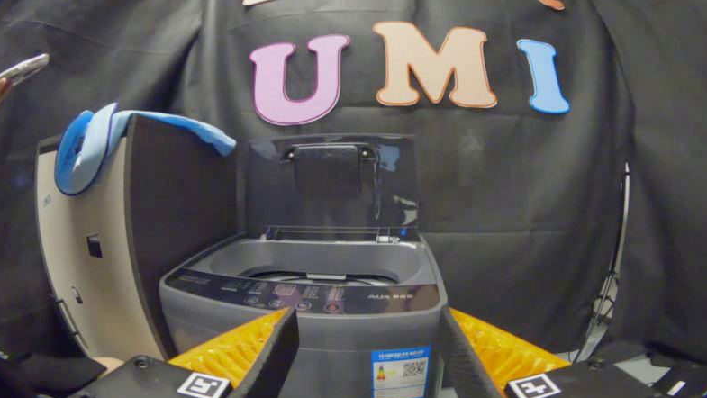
Report the depth value at the washing machine at (308, 330). 26.5 centimetres
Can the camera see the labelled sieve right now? no
Depth estimate for the spot at (228, 34), please. 76.5 centimetres
